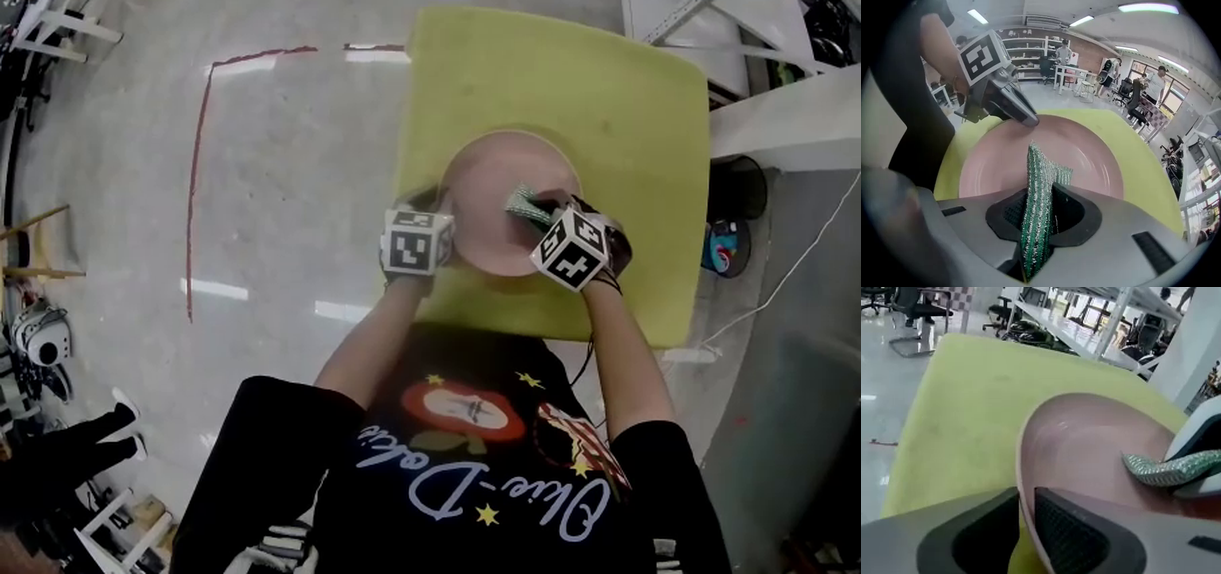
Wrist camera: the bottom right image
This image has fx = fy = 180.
Of the two, the spot at pixel (1076, 328) and the mat at pixel (968, 400), the farther is the spot at pixel (1076, 328).
Relative to the camera, the spot at pixel (953, 474) sits at a depth of 128 millimeters.
In this image, the depth of the spot at pixel (1027, 462) is roughly 137 millimeters.
Taking depth into account, the spot at pixel (1027, 462) and the spot at pixel (1076, 328) are 1712 millimeters apart.
